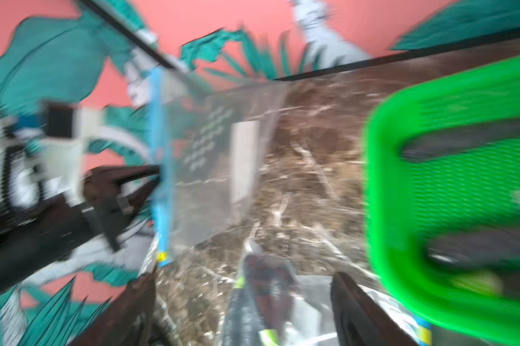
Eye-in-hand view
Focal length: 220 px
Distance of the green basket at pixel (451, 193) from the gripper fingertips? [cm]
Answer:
The fingertips are 36.1 cm from the green basket at pixel (451, 193).
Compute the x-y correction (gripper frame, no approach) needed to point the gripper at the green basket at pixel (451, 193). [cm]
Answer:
In the end effector's frame, pointing the fingers straight at the green basket at pixel (451, 193) calls for a shift of 29.5 cm right and 8.6 cm down.
